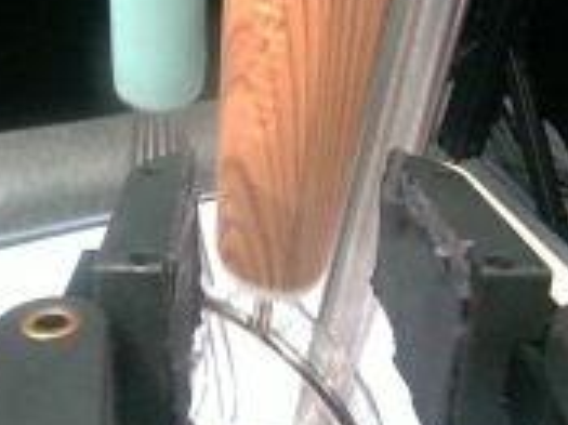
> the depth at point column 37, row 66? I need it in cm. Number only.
121.1
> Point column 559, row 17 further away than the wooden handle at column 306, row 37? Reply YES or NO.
YES
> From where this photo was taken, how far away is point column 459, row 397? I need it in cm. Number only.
8.1
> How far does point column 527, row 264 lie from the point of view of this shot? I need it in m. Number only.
0.076
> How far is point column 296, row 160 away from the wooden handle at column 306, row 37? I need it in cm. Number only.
2.5
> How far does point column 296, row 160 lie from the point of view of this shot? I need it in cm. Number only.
14.1
